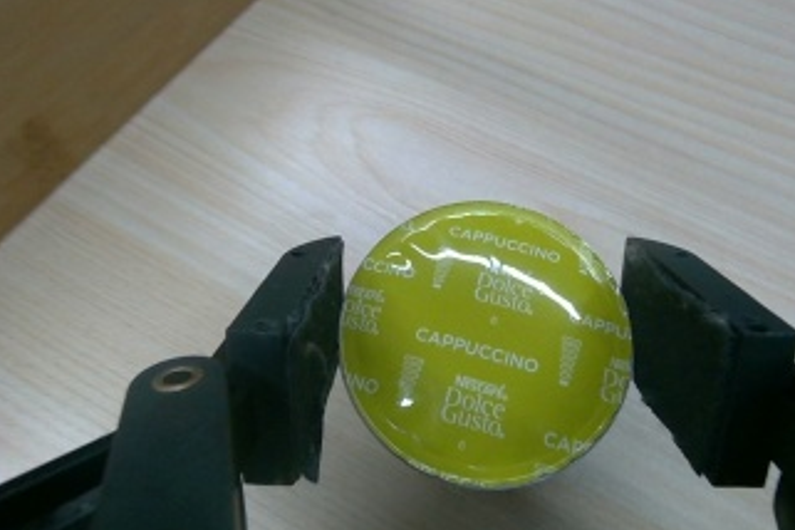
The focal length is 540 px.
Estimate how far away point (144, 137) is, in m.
0.173
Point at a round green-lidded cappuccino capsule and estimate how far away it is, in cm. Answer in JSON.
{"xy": [489, 345], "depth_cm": 8.0}
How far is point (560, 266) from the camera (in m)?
0.084
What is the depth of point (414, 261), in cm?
8.6
